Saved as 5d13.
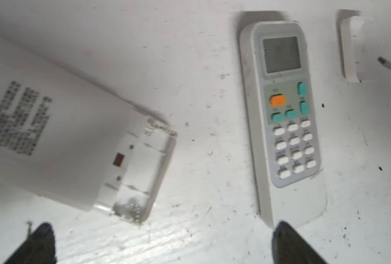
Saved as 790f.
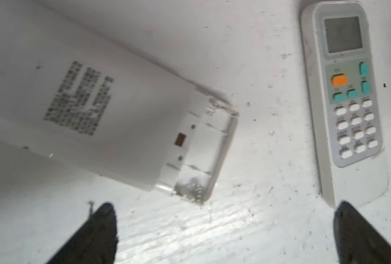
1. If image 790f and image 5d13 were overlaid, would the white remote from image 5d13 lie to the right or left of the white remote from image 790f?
left
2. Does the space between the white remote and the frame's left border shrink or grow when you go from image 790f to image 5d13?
shrink
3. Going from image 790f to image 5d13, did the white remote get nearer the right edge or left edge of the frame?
left edge
